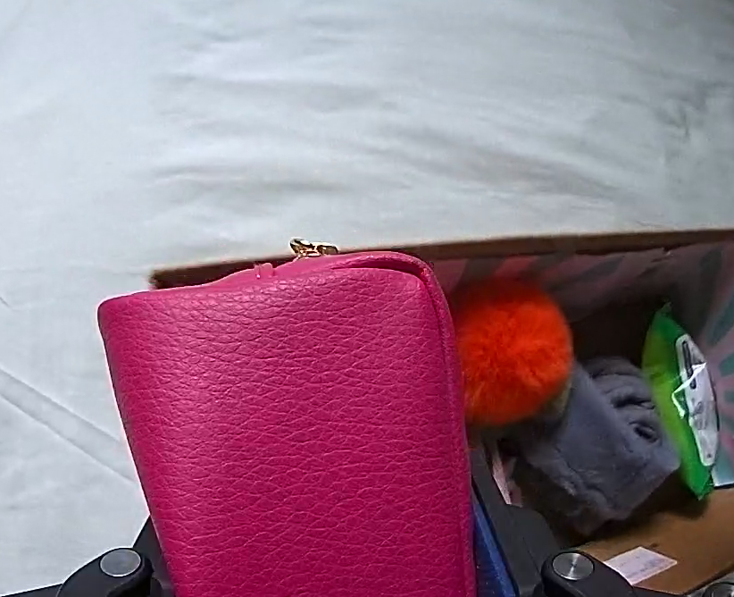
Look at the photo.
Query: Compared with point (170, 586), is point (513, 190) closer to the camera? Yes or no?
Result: No.
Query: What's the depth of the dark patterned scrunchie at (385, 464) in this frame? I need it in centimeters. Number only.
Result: Can't see any dark patterned scrunchie.
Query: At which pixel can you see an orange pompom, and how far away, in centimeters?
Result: (514, 347), 23.0 centimeters
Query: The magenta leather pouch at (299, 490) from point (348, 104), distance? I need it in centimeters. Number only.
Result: 31.7
